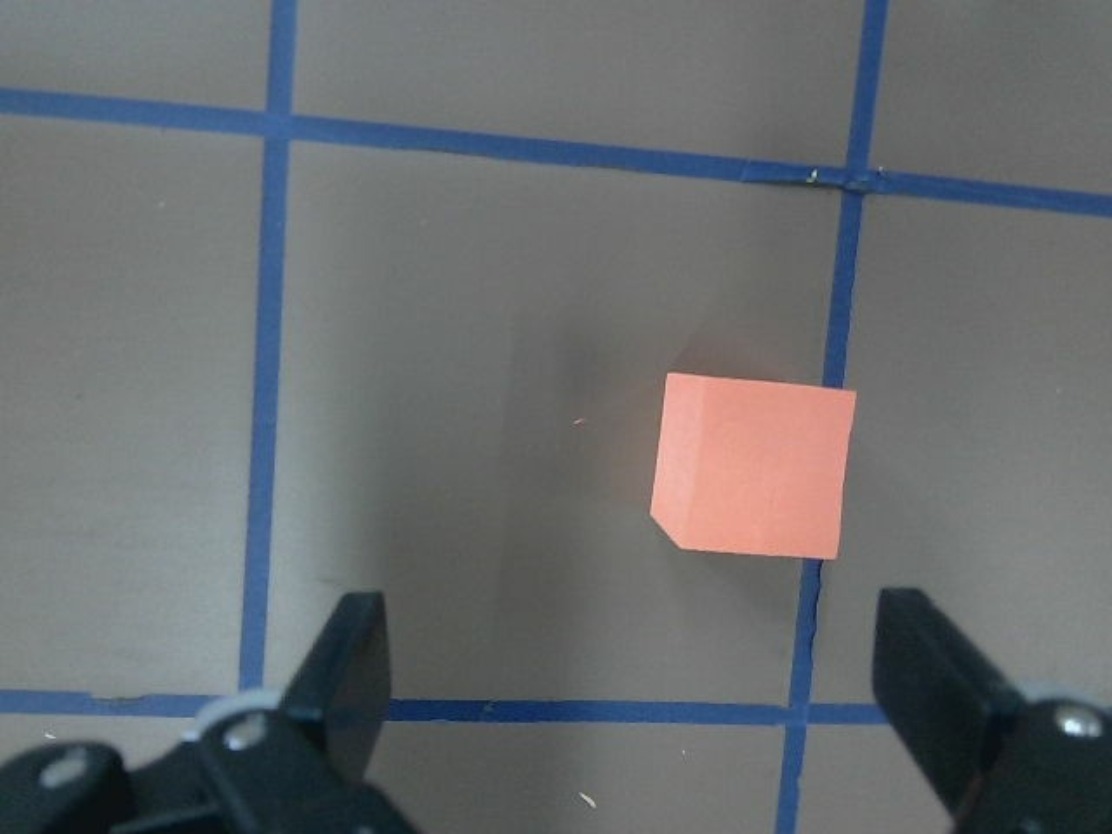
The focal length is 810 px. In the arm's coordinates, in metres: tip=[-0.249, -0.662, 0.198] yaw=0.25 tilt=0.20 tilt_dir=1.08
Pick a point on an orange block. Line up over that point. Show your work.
Orange block: pixel (751, 456)
Going straight down, the gripper lands at: (549, 477)
Offset right in the image ≈ 0.069 m
Offset up in the image ≈ 0.013 m
Image right, in the arm's axes = (cos(yaw), sin(yaw)) = (cos(0.25), sin(0.25)) = (0.969, 0.247)
Image up, in the arm's axes = (-sin(yaw), cos(yaw)) = (-0.247, 0.969)
Move = offset right * image right + offset up * image up = 0.069 * (0.969, 0.247) + 0.013 * (-0.247, 0.969) = (0.064, 0.030) m
New position = tip + move = (-0.249, -0.662) + (0.064, 0.030) = (-0.185, -0.632) m
Length of the move = sqrt(0.064^2 + 0.030^2) = 0.071 m
Already lined up (within 0.02 m)? 0.071 >= 0.02, so no
